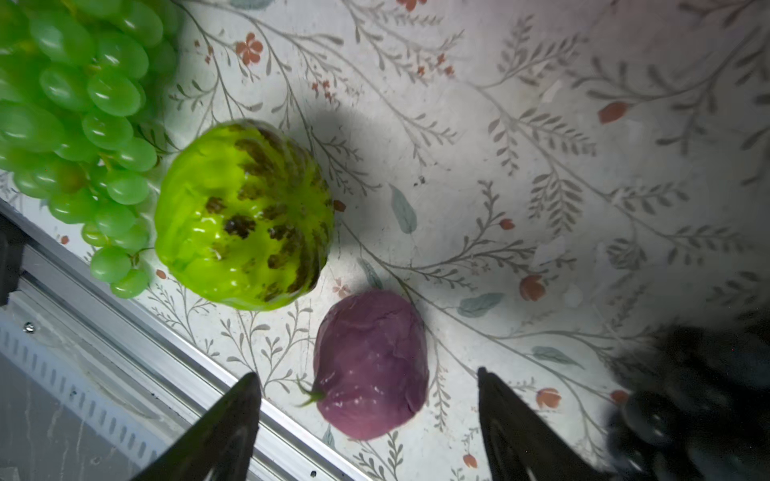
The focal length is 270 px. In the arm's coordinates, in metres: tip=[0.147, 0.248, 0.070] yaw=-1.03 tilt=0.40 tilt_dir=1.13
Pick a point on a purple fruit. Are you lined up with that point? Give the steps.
Purple fruit: pixel (370, 359)
Spot straight below the gripper: (375, 370)
Gap right in the image ~ -0.003 m
Gap up in the image ~ 0.003 m
Image right, in the arm's axes = (cos(yaw), sin(yaw)) = (cos(-1.03), sin(-1.03)) = (0.515, -0.857)
Image up, in the arm's axes = (-sin(yaw), cos(yaw)) = (0.857, 0.515)
Move = gap right * image right + gap up * image up = -0.003 * (0.515, -0.857) + 0.003 * (0.857, 0.515) = (0.001, 0.004) m
New position = tip + move = (0.147, 0.248) + (0.001, 0.004) = (0.148, 0.252) m
Distance to move = sqrt(0.001**2 + 0.004**2) = 0.004 m
Lined up (within 0.02 m)? 0.004 < 0.02, so yes
